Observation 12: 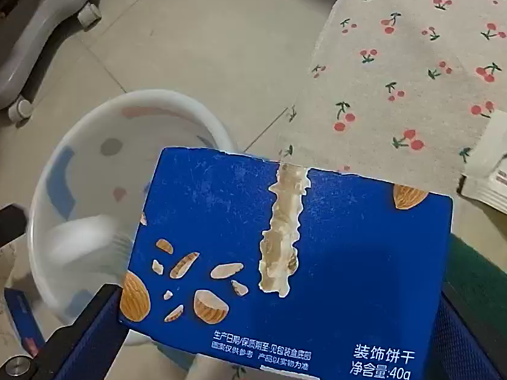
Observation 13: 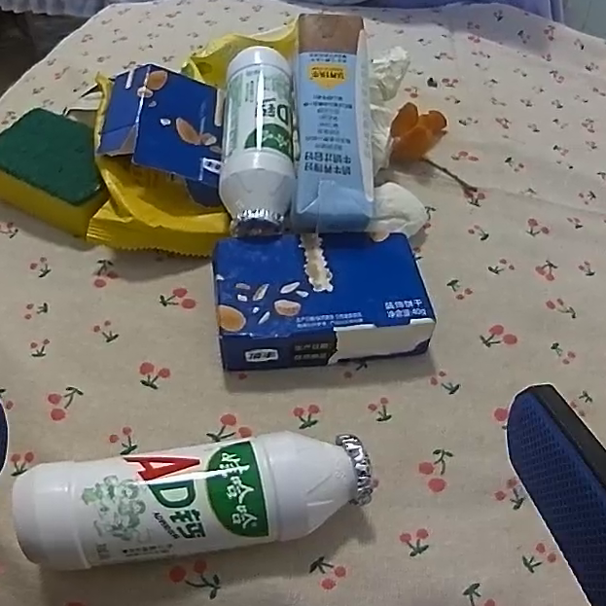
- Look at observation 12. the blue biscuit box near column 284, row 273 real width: 2.1 inches
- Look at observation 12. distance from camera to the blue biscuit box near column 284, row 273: 3.7 inches
